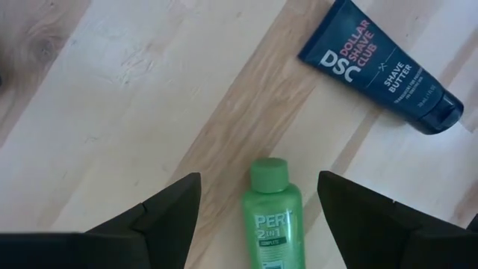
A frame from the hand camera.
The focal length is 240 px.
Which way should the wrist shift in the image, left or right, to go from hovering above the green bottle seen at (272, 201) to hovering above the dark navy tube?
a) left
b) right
b

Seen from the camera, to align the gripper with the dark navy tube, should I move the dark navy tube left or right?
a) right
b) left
b

